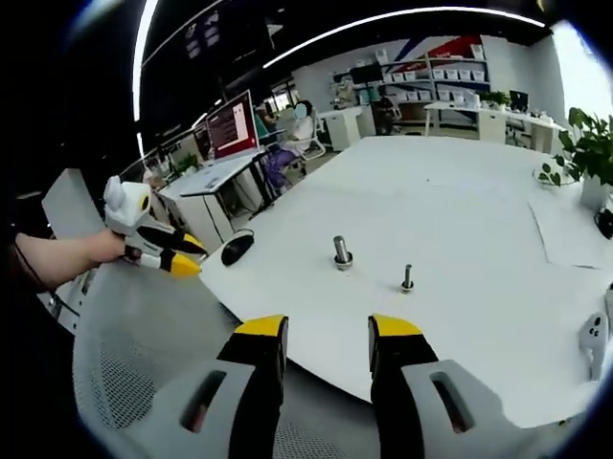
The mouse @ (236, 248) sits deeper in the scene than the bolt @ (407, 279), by 9 inches.
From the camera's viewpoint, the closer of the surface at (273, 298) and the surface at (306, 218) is the surface at (273, 298).
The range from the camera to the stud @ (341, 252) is 14 inches.
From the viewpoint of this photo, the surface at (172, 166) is 125 inches away.
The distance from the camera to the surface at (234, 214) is 103 inches.
